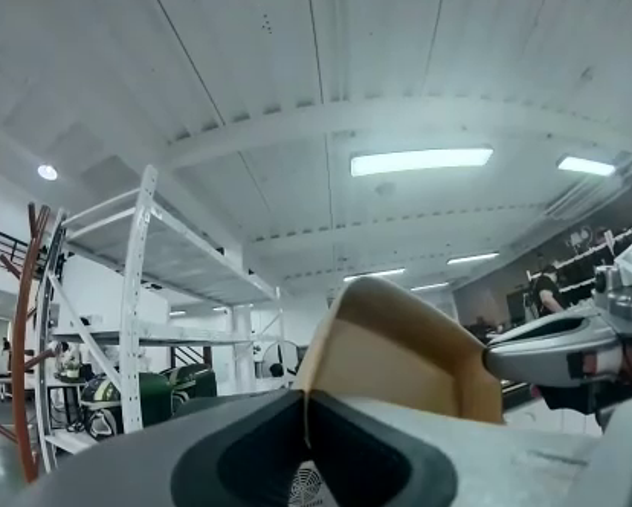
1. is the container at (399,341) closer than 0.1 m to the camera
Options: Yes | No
No
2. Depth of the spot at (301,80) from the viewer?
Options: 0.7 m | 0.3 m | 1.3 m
1.3 m
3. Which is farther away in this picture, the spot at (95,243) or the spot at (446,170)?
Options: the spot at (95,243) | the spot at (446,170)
the spot at (446,170)
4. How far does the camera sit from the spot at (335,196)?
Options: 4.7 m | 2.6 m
2.6 m
